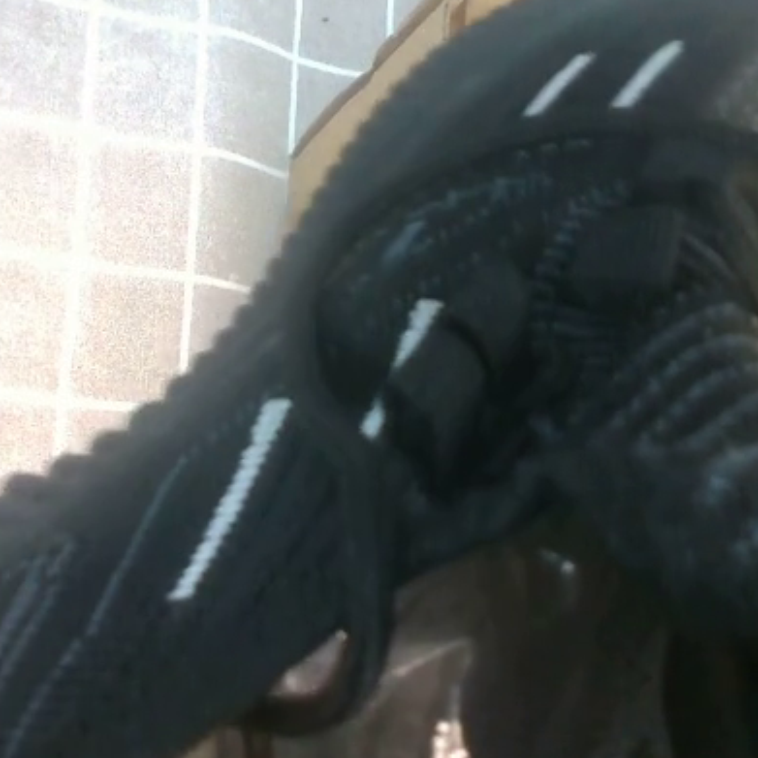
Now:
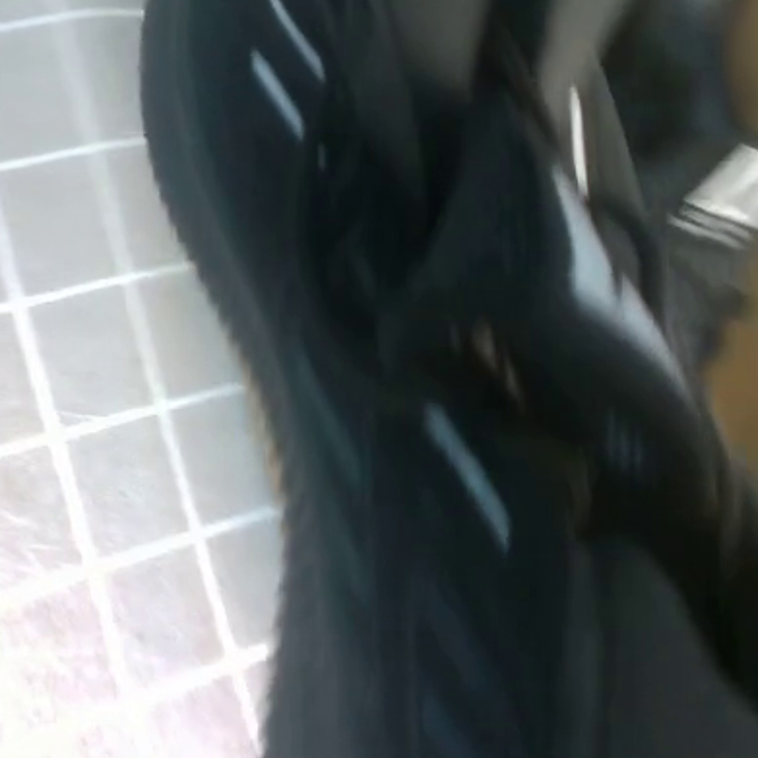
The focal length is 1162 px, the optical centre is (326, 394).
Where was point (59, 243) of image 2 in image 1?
[128, 356]
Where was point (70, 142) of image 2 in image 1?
[176, 266]
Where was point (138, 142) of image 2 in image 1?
[241, 289]
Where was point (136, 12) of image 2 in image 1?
[283, 172]
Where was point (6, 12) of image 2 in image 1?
[161, 130]
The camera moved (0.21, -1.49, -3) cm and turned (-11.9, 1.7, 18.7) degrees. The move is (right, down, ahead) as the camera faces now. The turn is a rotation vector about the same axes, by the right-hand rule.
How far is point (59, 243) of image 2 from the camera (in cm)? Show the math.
Match in image 1: (128, 356)
Lens distortion: small
Corrected for the turn = (128, 356) rotated by (11.9, -1.7, -18.7) degrees = (46, 187)
Disparity in y = 187 − 243 = -56 px
Pixels from centre = 187 − 394 = -207 px
Depth = (focal length × move down − pixels from centre × move ahead) / disparity = (1162 × (-1.49) − (-207) × (-3)) / (-56) = (-1731.38 − 621) / (-56) = -2352.38 / (-56) = 42.0 cm
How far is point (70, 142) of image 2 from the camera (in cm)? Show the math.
Match in image 1: (176, 266)
Lens distortion: small
Corrected for the turn = (176, 266) rotated by (11.9, -1.7, -18.7) degrees = (59, 80)
Disparity in y = 80 − 142 = -62 px
Pixels from centre = 80 − 394 = -314 px
Depth = (focal length × move down − pixels from centre × move ahead) / disparity = (1162 × (-1.49) − (-314) × (-3)) / (-62) = (-1731.38 − 942) / (-62) = -2673.38 / (-62) = 43.1 cm
